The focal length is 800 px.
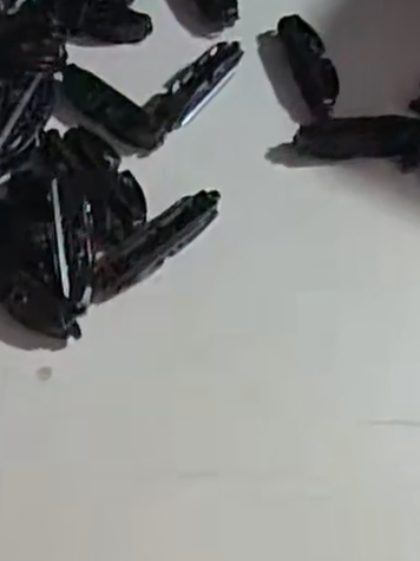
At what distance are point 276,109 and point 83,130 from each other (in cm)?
11.9

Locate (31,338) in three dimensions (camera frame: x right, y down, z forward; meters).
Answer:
(-0.090, 0.029, 0.397)

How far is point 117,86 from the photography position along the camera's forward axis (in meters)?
0.476

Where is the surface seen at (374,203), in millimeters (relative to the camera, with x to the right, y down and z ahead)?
(95, -45, 471)

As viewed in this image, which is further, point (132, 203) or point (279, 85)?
point (279, 85)

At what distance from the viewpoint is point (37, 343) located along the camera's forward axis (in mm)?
398

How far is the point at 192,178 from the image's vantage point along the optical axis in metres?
0.451

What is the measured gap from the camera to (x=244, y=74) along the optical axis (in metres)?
0.497

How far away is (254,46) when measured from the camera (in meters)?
0.513

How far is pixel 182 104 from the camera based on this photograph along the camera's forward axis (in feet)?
1.556

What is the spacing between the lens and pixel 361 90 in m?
0.498

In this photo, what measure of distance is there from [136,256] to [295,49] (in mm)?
183

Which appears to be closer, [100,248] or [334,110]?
[100,248]

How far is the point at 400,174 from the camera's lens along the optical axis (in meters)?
0.475

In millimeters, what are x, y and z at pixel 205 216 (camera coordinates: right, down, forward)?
(-2, -35, 437)

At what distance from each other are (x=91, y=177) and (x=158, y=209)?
0.043 metres

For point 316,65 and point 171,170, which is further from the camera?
point 316,65

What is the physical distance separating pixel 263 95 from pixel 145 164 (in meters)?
0.095

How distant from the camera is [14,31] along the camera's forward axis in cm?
47.6

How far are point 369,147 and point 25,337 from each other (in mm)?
228

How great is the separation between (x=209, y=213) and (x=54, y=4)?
0.173 meters
